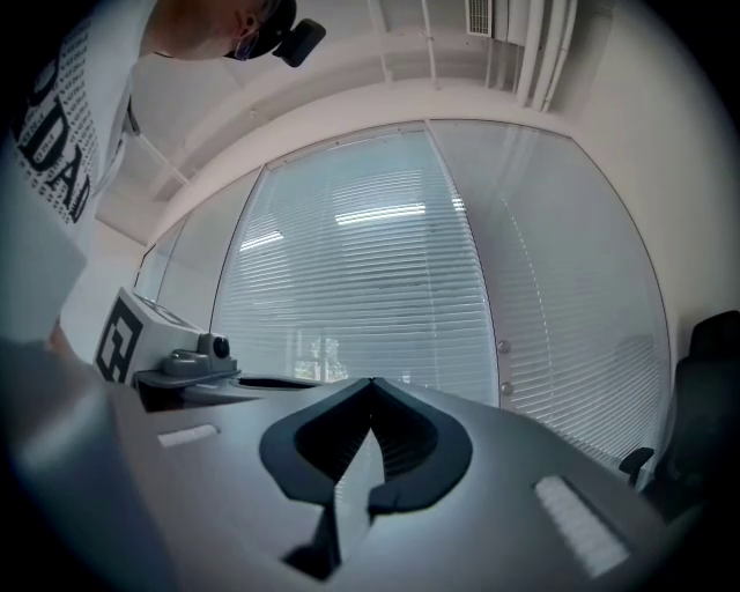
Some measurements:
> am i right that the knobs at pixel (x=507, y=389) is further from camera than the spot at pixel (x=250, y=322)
no
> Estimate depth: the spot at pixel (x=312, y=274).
21.9 inches
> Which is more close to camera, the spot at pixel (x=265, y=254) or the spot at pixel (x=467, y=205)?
the spot at pixel (x=467, y=205)
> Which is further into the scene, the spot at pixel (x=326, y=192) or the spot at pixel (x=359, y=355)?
the spot at pixel (x=326, y=192)
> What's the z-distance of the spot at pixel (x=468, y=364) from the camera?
15.5 inches
